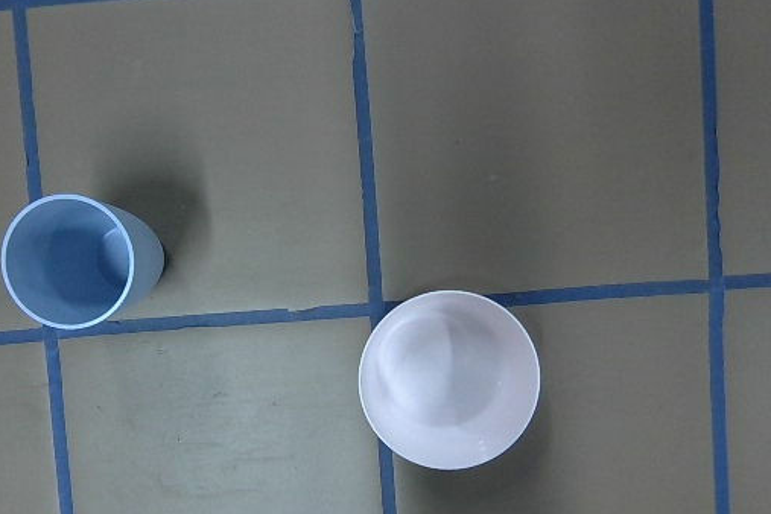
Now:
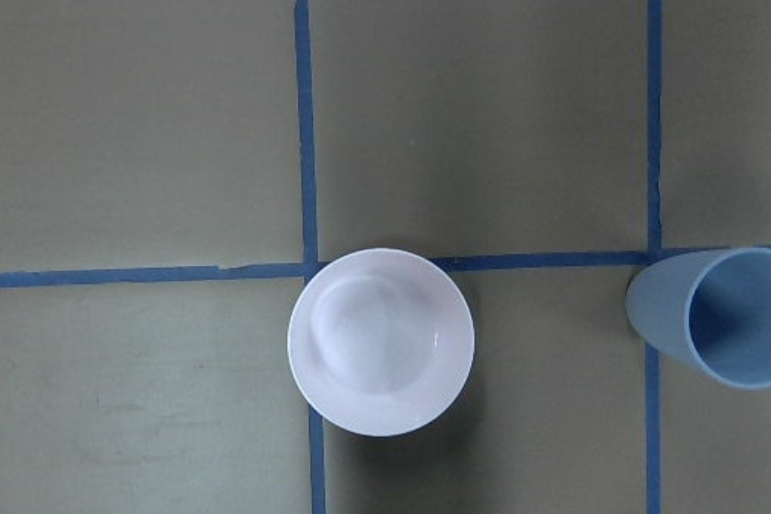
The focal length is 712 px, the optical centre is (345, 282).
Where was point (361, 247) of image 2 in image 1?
[425, 287]
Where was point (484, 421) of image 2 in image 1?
[550, 450]
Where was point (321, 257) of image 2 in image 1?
[386, 297]
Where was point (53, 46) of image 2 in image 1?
[127, 108]
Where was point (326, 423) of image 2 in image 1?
[395, 456]
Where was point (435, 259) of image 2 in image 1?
[498, 295]
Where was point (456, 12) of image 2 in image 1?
[510, 56]
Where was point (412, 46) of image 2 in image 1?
[468, 90]
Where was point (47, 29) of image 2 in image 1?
[121, 93]
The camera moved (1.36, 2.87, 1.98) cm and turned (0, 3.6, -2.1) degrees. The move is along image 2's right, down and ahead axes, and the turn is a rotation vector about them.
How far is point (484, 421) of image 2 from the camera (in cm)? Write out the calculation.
Same point in image 1: (550, 450)
Lens distortion: small
Without the rotation = (550, 450) rotated by (0, -3.6, 2.1) degrees = (496, 454)
Disparity in y = 454 − 421 = 33 px
Pixels from centre = 454 − 282 = 172 px
Depth = (focal length × move down − pixels from centre × move ahead) / disparity = (712 × 2.87 − 172 × 1.98) / 33 = (2043.44 − 340.56) / 33 = 1702.88 / 33 = 51.6 cm
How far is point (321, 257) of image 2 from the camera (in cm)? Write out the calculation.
Same point in image 1: (386, 297)
Lens distortion: small
Without the rotation = (386, 297) rotated by (0, -3.6, 2.1) degrees = (341, 298)
Disparity in y = 298 − 257 = 41 px
Pixels from centre = 298 − 282 = 16 px
Depth = (focal length × move down − pixels from centre × move ahead) / disparity = (712 × 2.87 − 16 × 1.98) / 41 = (2043.44 − 31.68) / 41 = 2011.76 / 41 = 49.1 cm
